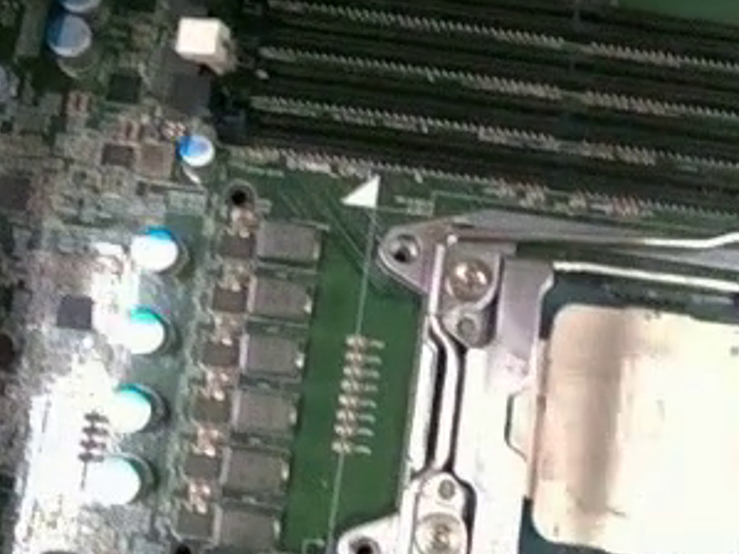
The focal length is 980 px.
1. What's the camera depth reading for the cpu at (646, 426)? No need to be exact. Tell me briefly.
That's 177 millimetres.
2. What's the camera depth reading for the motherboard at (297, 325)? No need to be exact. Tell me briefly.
Estimated at 184 millimetres.
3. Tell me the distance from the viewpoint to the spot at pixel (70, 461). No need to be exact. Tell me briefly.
180 millimetres or so.
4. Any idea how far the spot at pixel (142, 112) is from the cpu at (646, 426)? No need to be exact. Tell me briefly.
Estimated: 112 millimetres.
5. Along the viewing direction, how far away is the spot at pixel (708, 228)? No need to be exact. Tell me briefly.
That's 191 millimetres.
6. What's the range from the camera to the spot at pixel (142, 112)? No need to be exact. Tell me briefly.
Estimated at 191 millimetres.
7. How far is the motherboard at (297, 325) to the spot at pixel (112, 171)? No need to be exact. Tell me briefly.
Roughly 47 millimetres.
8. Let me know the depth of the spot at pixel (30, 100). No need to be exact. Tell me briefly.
191 millimetres, roughly.
